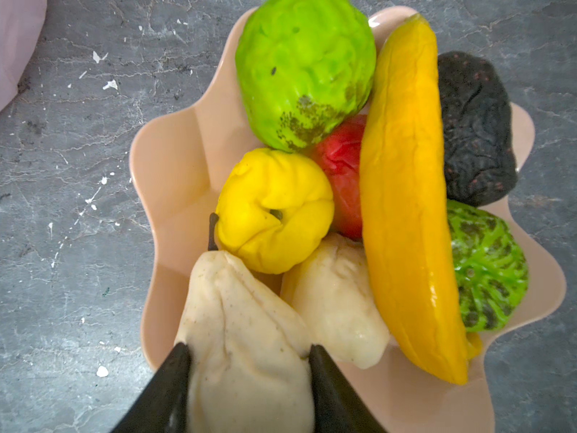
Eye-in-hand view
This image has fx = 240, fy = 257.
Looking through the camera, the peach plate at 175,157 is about 13.0 cm away.
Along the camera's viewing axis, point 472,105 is 14.2 cm out.
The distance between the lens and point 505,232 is 14.0 cm.
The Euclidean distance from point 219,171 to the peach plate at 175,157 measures 3.3 cm.
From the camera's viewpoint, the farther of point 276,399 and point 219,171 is point 219,171.
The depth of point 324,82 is 10.7 cm.
